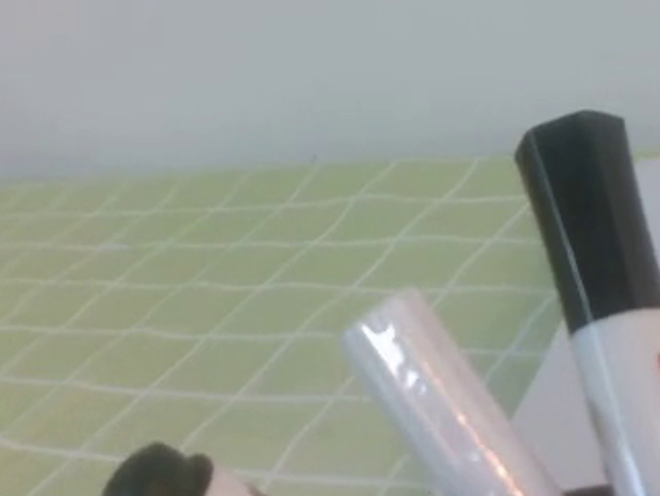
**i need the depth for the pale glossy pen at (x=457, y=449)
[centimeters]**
14.5 centimeters

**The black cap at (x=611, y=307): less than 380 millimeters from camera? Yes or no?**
Yes

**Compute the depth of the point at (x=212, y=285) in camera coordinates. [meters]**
0.555 meters

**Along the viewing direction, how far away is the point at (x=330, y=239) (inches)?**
21.9 inches

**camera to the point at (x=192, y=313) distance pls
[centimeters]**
53.5 centimeters

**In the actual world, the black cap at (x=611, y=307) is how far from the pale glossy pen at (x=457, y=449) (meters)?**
0.031 meters

